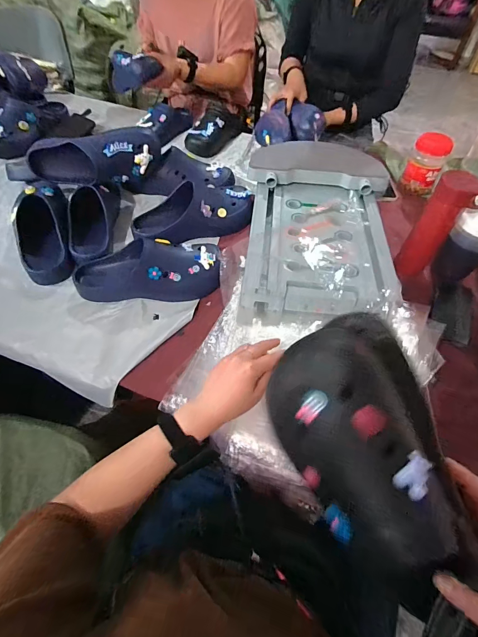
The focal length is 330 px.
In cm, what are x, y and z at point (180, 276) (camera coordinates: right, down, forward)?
(-11.7, -8.4, 65.3)

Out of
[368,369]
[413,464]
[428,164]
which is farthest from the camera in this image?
[428,164]

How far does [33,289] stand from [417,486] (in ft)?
2.477

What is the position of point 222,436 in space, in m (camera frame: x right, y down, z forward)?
(-0.025, 0.179, 0.492)

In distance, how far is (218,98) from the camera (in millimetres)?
1307

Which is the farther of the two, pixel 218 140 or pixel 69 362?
pixel 218 140

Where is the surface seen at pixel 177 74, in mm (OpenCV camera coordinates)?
(-208, -835, 1111)

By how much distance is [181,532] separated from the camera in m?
0.501

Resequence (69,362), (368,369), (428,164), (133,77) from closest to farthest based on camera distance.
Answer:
(368,369) < (69,362) < (428,164) < (133,77)

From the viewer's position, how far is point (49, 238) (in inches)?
28.37

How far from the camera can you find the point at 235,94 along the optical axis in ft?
4.387

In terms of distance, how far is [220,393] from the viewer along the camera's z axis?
0.436 meters

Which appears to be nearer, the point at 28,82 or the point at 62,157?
the point at 62,157

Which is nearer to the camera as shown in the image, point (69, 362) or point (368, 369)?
point (368, 369)

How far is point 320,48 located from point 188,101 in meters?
0.560

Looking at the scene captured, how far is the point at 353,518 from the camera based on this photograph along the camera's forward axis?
0.245 meters

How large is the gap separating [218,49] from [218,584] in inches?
60.83

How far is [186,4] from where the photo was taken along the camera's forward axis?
1122mm

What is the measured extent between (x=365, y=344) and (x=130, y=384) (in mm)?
441

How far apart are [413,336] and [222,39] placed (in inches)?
49.50

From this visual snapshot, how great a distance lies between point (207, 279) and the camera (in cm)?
66.9

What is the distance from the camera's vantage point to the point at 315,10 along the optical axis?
1092mm

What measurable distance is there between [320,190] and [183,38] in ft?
2.875
